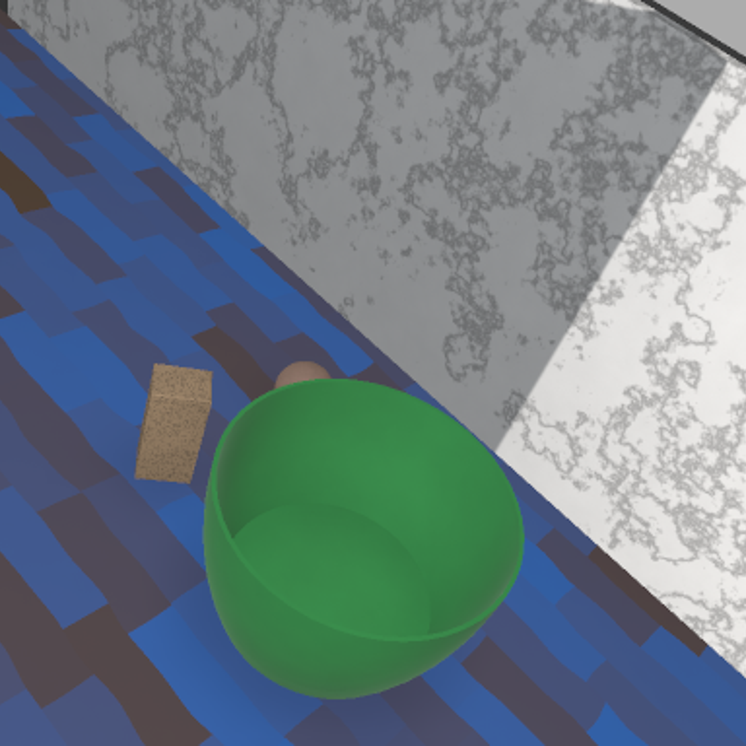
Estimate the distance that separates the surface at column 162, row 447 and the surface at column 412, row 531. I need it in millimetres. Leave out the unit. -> 170
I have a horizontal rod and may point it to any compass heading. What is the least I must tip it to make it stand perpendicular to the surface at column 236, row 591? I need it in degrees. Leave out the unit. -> 6
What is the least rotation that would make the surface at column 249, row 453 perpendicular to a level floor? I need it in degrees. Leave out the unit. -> 9
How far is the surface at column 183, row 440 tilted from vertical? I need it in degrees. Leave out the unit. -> 0
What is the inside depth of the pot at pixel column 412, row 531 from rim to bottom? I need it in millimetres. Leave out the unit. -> 96
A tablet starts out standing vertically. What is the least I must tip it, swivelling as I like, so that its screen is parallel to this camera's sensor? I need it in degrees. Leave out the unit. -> 40
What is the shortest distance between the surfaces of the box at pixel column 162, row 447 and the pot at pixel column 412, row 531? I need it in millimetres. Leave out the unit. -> 27
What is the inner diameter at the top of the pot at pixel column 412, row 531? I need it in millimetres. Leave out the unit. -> 173
